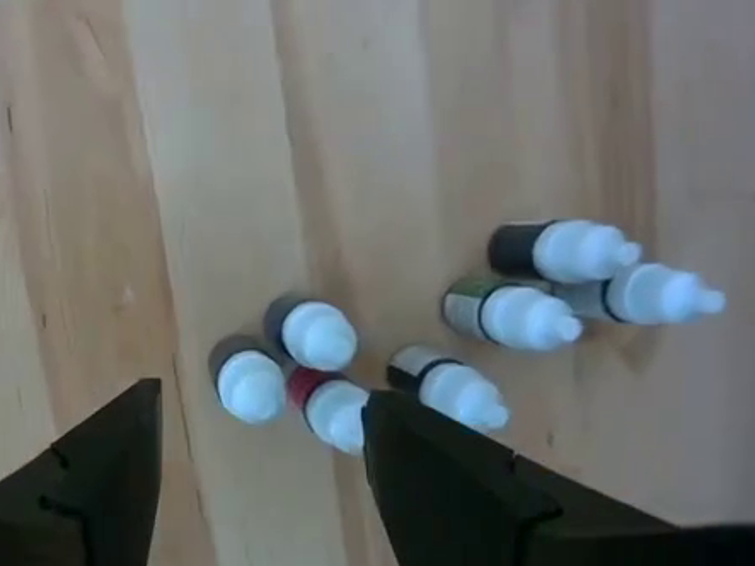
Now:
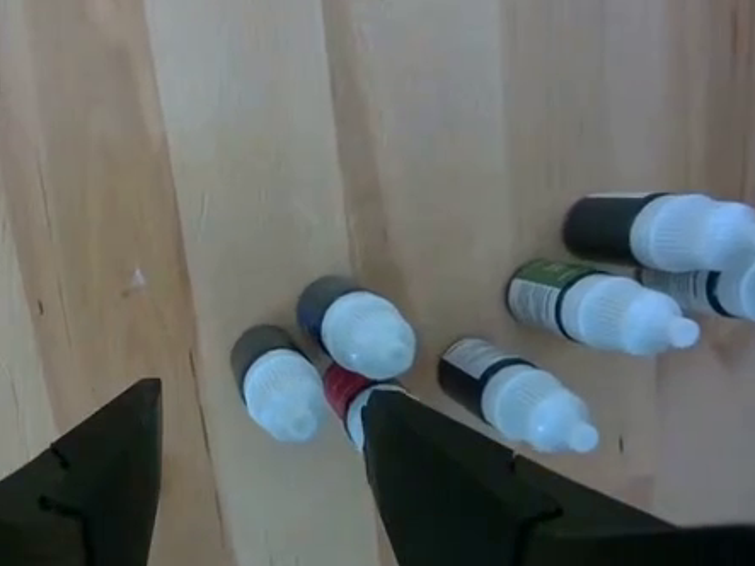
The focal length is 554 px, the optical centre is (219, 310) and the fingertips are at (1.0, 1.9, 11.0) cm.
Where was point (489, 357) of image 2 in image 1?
[427, 357]
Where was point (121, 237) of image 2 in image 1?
[114, 261]
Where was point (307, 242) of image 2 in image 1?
[272, 264]
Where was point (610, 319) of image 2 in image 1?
[518, 322]
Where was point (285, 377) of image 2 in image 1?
[252, 374]
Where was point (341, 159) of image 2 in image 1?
[299, 194]
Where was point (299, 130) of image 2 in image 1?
[263, 170]
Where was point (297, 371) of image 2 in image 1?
[262, 368]
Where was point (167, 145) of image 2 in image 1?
[153, 182]
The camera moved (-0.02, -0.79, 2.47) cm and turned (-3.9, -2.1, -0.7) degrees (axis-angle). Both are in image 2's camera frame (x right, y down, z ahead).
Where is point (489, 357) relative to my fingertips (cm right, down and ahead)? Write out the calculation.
Match in image 1: (427, 357)
Lens distortion: small
Without the rotation = (427, 357) rotated by (3.9, 2.1, 0.7) degrees = (449, 322)
Disparity in x = 449 - 489 = -40 px
Pixels from centre = 449 - 219 = 230 px
Depth = (focal length · move right - pixels from centre · move ahead) / disparity = (554 · (-0.02) - 230 · 2.47) / (-40) = (-11.08 - 568.1) / (-40) = -579.18 / (-40) = 14.5 cm
Right of the camera = (x - centre x) · depth / focal length = (489 - 219) · 14.5 / 554 = 7.1 cm
Down from the camera = (y - centre y) · depth / focal length = (357 - 310) · 14.5 / 554 = 1.2 cm
Offset = (right, down, depth) - fingertips = (7.1, 1.2, 14.5) - (1.0, 1.9, 11.0) = (6.1, -0.7, 3.5) cm
Between the fingers? no
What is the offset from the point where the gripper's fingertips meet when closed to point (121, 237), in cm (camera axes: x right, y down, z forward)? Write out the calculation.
Match in image 1: (114, 261)
Lens distortion: small
Without the rotation = (114, 261) rotated by (3.9, 2.1, 0.7) degrees = (135, 222)
Disparity in y = 222 - 237 = -15 px
Pixels from centre = 222 - 310 = -88 px
Depth = (focal length · move down - pixels from centre · move ahead) / disparity = (554 · (-0.79) - (-88) · 2.47) / (-15) = (-437.66 - (-217.36)) / (-15) = -220.3 / (-15) = 14.7 cm
Right of the camera = (x - centre x) · depth / focal length = (121 - 219) · 14.7 / 554 = -2.6 cm
Down from the camera = (y - centre y) · depth / focal length = (237 - 310) · 14.7 / 554 = -1.9 cm
Offset = (right, down, depth) - fingertips = (-2.6, -1.9, 14.7) - (1.0, 1.9, 11.0) = (-3.6, -3.8, 3.7) cm
Between the fingers? no
